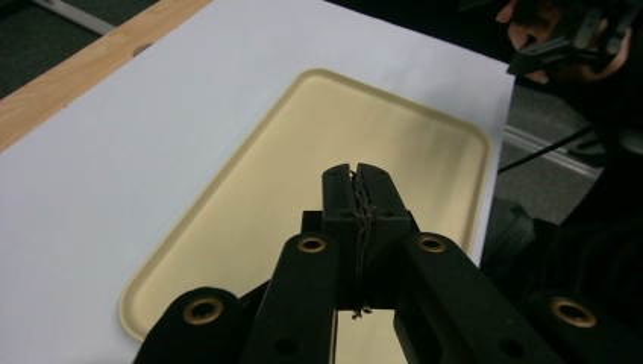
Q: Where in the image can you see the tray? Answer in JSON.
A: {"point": [250, 188]}
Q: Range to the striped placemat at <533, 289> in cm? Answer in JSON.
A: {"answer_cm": null}
